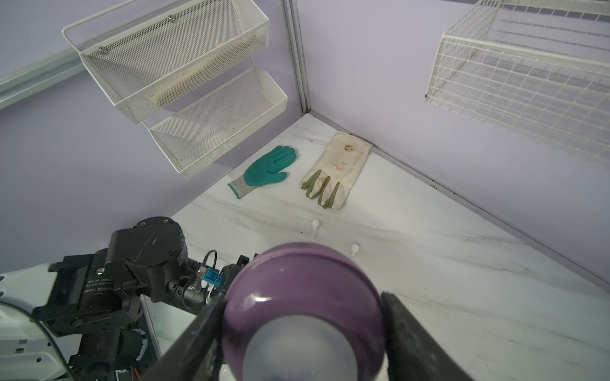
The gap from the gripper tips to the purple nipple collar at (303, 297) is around 0.03 m.
